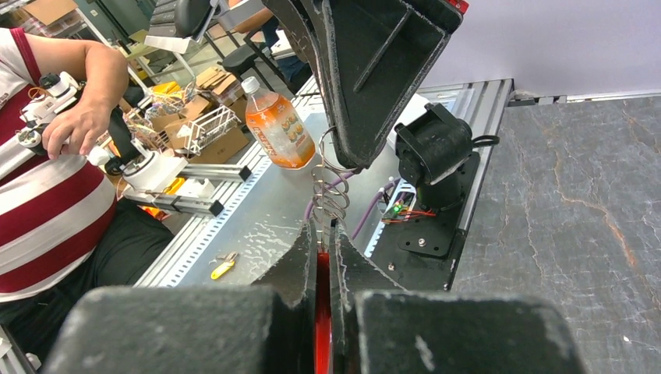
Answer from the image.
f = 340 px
Prompt: Depth ordering question: the surface at (x=220, y=132) in front of the surface at (x=217, y=226) relative to the camera? True or false?
Response: False.

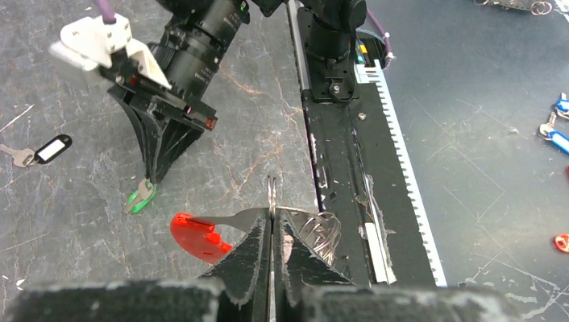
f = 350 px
Prompt: Depth ordering question: the surface at (x=463, y=11) in front of the surface at (x=363, y=153) relative to the camera? True or false?
Response: False.

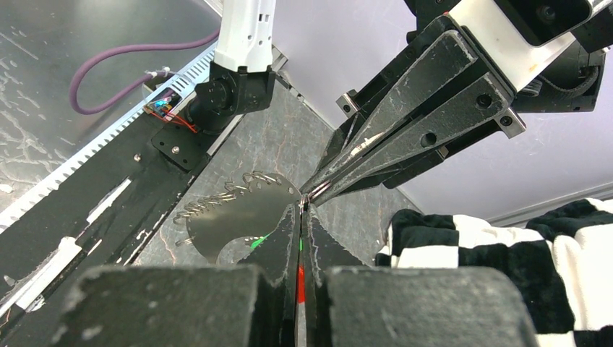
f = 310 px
Prompt: Depth ordering question: the surface at (x=82, y=230) in front of the surface at (x=343, y=144) relative to the camera? True or false?
Response: False.

